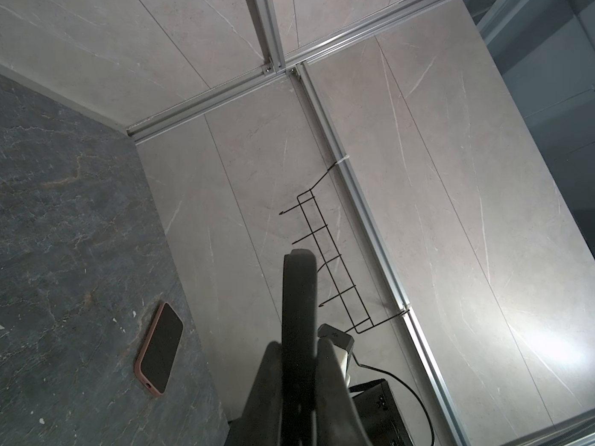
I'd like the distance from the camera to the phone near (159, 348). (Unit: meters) Approximately 0.517 m.
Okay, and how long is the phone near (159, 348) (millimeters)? Approximately 149 mm.
